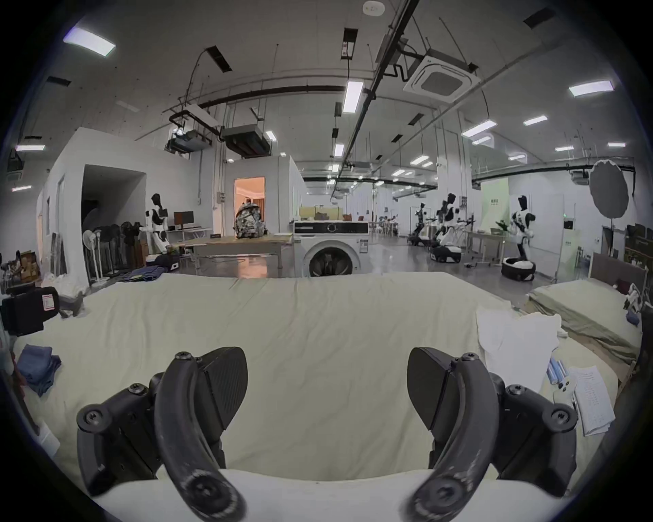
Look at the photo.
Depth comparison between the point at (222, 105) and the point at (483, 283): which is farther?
the point at (222, 105)

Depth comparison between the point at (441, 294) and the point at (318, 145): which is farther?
the point at (318, 145)

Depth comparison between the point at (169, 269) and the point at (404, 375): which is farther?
the point at (169, 269)

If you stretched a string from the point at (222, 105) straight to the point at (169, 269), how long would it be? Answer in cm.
around 544 cm

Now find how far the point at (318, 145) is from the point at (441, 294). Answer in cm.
around 856 cm

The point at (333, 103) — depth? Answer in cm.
around 546 cm

